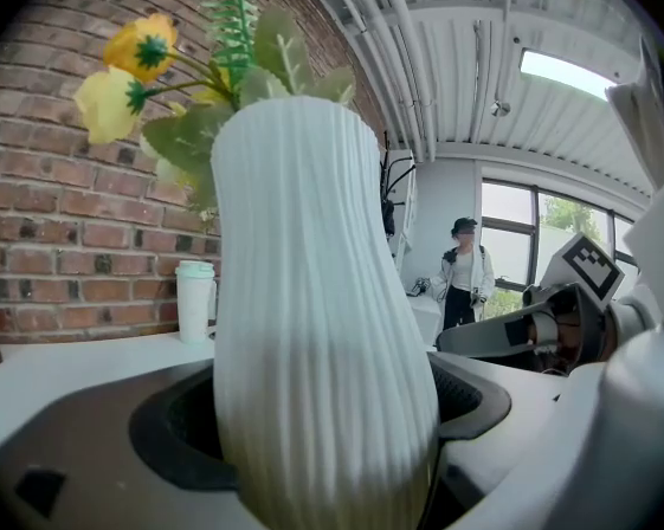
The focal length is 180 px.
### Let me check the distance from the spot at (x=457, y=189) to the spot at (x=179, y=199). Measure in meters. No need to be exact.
2.8 m

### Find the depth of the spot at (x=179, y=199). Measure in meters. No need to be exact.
0.4 m

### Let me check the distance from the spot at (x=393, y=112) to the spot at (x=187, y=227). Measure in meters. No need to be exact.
2.1 m

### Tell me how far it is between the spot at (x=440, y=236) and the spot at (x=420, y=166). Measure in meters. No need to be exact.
1.1 m

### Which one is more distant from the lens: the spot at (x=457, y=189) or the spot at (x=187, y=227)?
the spot at (x=457, y=189)

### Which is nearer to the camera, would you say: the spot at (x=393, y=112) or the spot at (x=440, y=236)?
the spot at (x=393, y=112)

